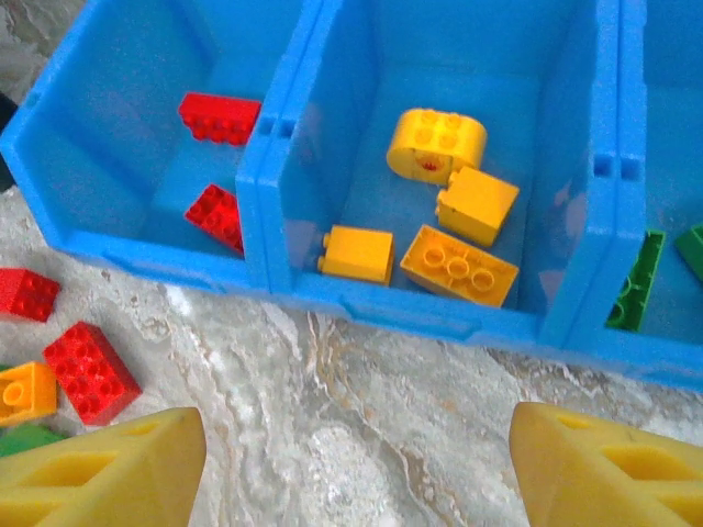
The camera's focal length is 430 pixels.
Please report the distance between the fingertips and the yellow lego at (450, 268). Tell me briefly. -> 18.3 centimetres from the fingertips.
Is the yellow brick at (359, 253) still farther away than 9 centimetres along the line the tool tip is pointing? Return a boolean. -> true
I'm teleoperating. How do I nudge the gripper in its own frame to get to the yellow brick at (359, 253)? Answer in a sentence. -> It's 0.4 centimetres right, 3.3 centimetres down and 17.0 centimetres forward in the gripper's frame.
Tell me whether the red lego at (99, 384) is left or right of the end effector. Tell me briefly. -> Confirmed: left.
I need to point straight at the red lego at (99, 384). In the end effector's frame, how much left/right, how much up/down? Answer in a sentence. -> To center the red lego at (99, 384) on the tool axis, the gripper moves 15.9 centimetres left and 11.0 centimetres down.
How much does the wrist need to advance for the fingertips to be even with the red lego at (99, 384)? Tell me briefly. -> About 14.0 centimetres.
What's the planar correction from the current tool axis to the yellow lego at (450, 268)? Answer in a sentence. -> The sideways and vertical offset from the gripper's axis to the yellow lego at (450, 268) is 6.0 centimetres right and 4.3 centimetres down.
